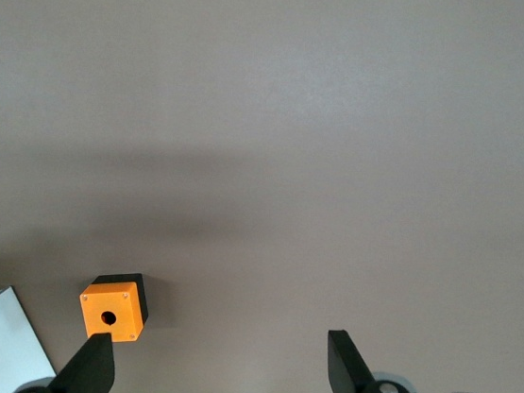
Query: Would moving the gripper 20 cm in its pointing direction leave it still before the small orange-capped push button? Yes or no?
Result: yes
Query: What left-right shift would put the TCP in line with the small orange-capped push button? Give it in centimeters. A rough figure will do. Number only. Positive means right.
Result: -17
